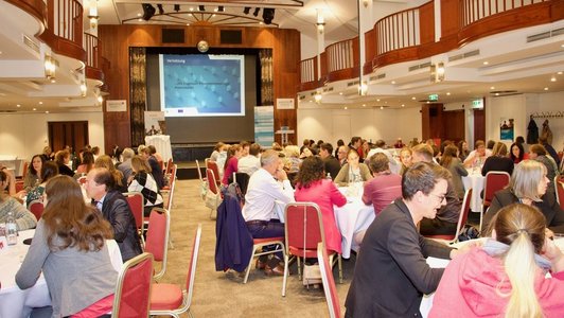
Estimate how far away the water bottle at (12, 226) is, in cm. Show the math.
Edges: (10, 211), (13, 245)
Real span ≈ 24.4 cm
Span in pixels = √((13 - 10)² + (245 - 211)²) = 34 px
Focal length ≈ 540 px
Depth = focal length · real span / span in pixels = 540 · 24.4 / 34 = 387.5 cm
